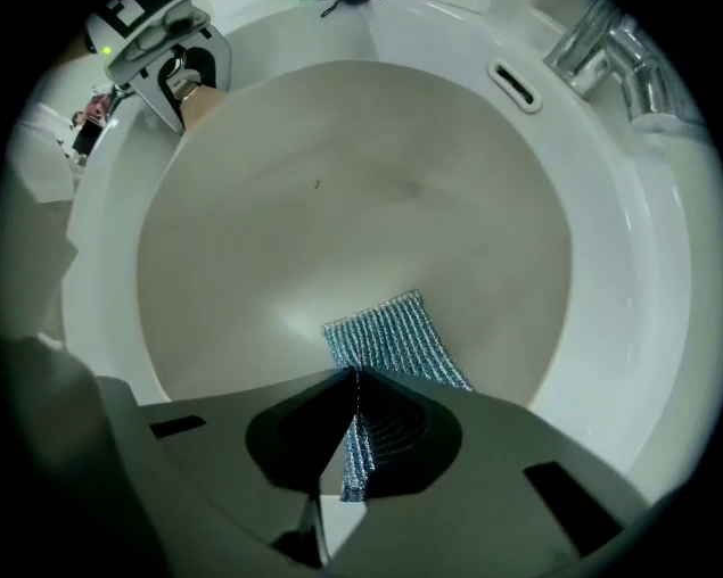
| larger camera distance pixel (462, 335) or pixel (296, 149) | Pixel (296, 149). |
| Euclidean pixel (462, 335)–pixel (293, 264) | 5.9 inches. |
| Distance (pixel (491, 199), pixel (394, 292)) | 4.6 inches. |
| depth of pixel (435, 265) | 5.1 inches. |
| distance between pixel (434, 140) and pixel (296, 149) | 5.4 inches. |
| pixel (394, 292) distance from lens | 5.2 inches. |
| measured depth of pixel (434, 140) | 4.9 inches. |
